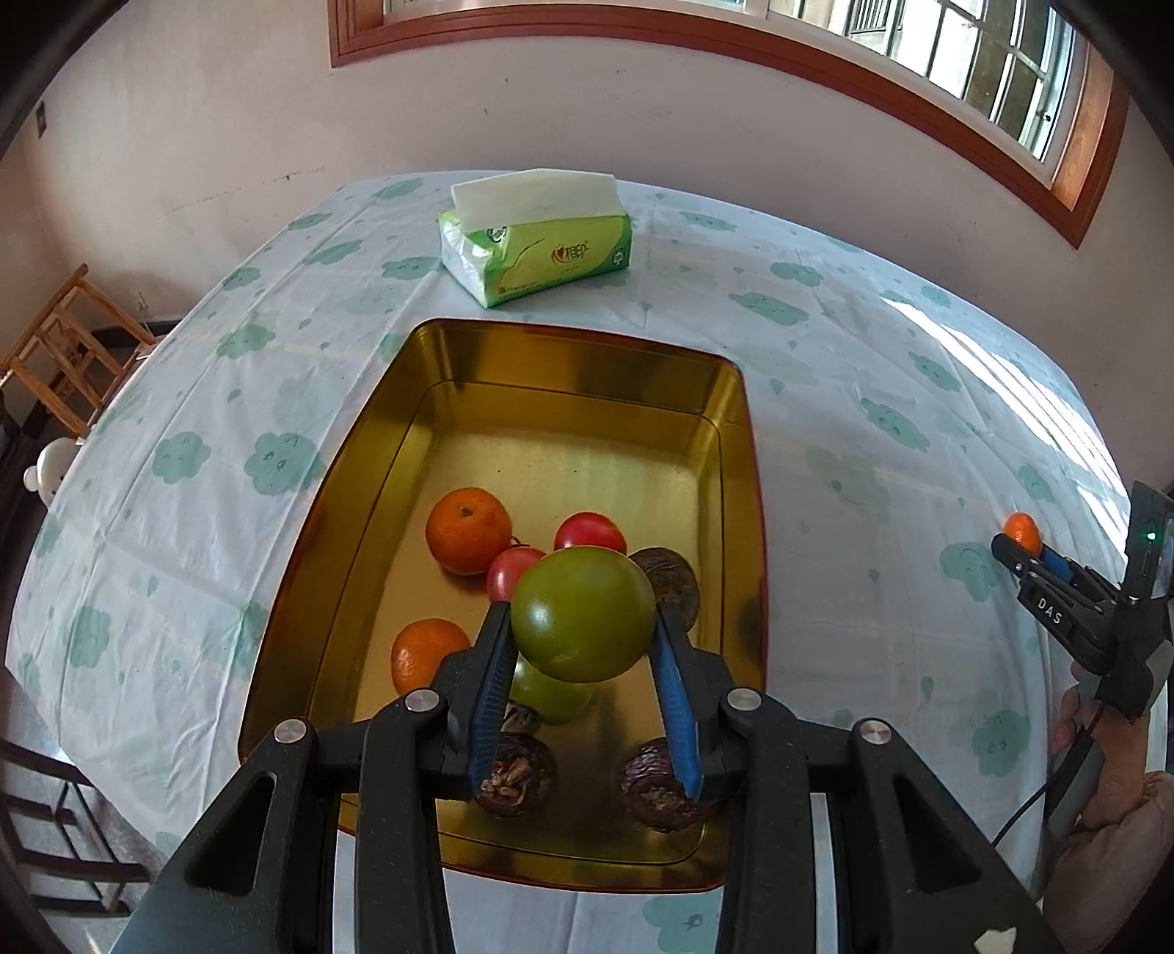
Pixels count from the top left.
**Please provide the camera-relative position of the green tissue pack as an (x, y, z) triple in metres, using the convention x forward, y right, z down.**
(0.276, -0.048, -0.183)

